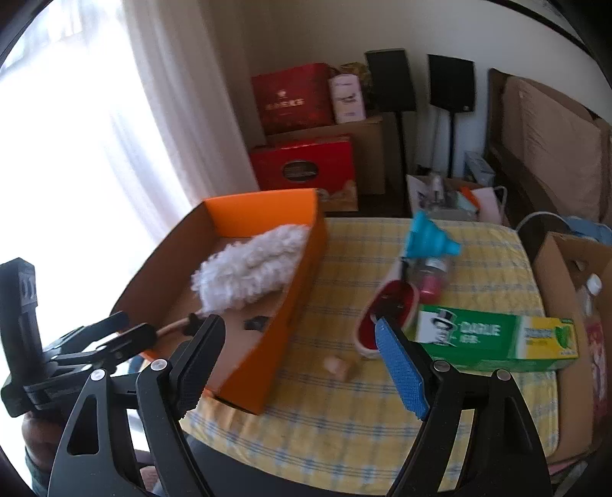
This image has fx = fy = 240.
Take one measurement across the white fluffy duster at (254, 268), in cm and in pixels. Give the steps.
True size ≈ 7.8 cm
Endpoints: (242, 242), (266, 293)
Size in the image = √((266 - 242)² + (293 - 242)²) = 56 px
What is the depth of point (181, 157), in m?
0.382
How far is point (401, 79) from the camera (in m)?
0.543
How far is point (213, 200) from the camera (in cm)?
41.3
